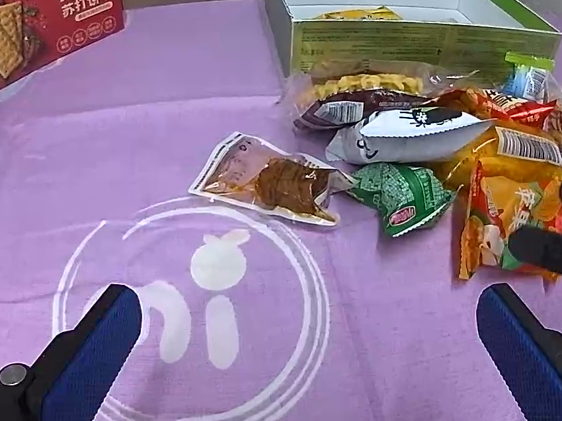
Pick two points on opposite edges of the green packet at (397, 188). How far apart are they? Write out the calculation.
True size ≈ 5.0 cm
Opposite edges: (373, 163), (431, 225)
Size in pixels = √((431 − 373)² + (225 − 163)²) = 85 px
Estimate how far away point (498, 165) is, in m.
0.233
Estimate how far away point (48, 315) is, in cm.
18.1
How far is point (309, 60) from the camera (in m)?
0.318
